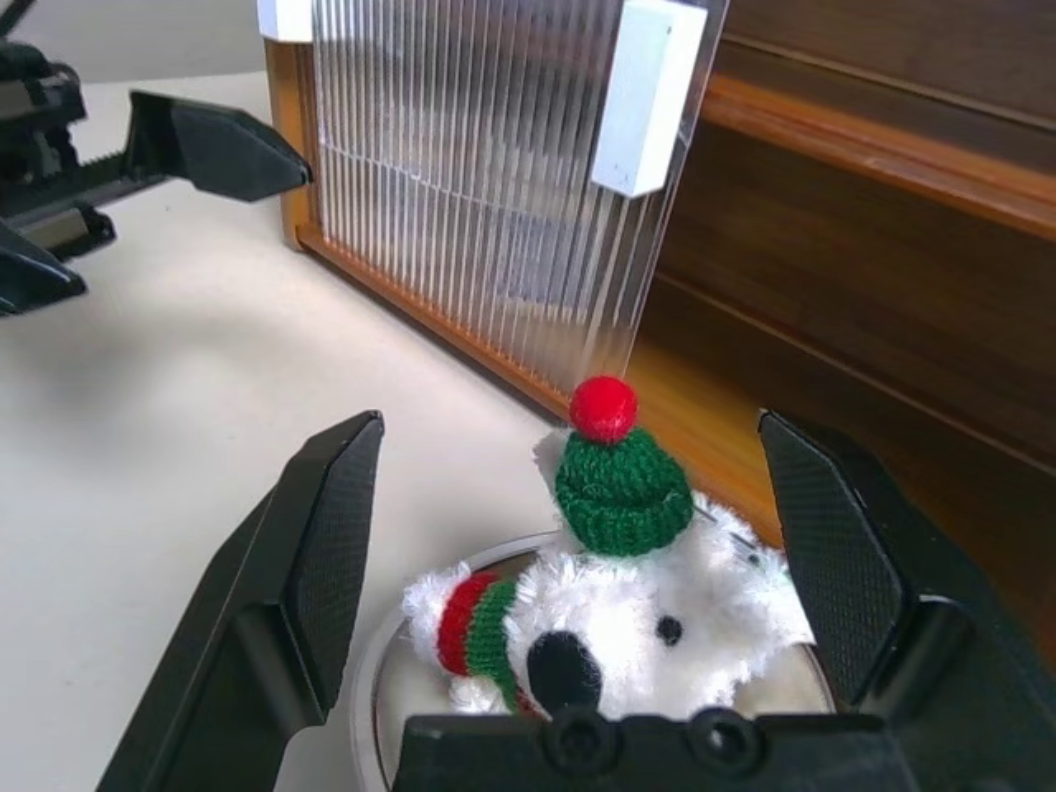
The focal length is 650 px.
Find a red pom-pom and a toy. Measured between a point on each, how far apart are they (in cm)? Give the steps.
Red pom-pom: at (603, 411), depth ≈ 13.8 cm
Toy: at (654, 606), depth ≈ 14.8 cm
Offset across the image ≈ 4.7 cm
Depth offset = 14.8 - 13.8 = 1.0 cm
Straight-line distance = √(offset across the image² + depth offset²) = √(4.7² + 1.0²) = 4.8 cm
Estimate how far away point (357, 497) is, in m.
0.097
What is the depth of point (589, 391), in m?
0.141
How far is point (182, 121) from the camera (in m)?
0.201
